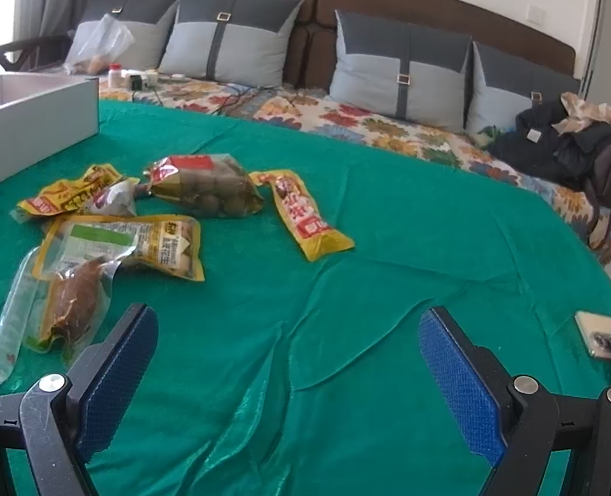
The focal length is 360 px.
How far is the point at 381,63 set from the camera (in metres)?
1.235

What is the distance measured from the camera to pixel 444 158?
3.198ft

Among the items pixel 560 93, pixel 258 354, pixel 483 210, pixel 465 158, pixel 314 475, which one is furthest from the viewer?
pixel 560 93

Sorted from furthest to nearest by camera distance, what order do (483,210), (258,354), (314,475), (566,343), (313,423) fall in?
(483,210) > (566,343) > (258,354) > (313,423) > (314,475)

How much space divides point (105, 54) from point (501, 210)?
5.213ft

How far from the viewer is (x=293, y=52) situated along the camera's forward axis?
54.14 inches

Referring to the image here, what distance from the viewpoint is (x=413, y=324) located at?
30.0cm

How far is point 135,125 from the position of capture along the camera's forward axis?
22.95 inches

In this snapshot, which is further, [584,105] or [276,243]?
[584,105]

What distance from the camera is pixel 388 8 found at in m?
1.254

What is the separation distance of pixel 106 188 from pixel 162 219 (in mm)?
68

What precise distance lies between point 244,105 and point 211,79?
0.385 meters

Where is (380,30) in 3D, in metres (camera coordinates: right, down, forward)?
(0.315, -0.858, 1.232)

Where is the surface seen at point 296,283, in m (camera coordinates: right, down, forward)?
(-0.008, 0.032, 0.322)

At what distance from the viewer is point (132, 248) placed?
0.866ft

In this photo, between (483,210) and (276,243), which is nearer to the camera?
(276,243)

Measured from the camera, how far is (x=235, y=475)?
6.78 inches

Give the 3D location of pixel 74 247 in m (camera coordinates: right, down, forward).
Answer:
(-0.193, 0.004, 0.257)

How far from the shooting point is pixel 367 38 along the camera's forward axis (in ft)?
4.063

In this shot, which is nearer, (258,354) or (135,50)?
(258,354)

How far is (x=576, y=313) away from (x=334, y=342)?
0.308 metres

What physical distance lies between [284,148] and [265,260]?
312 millimetres

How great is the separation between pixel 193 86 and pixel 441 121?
0.964 m
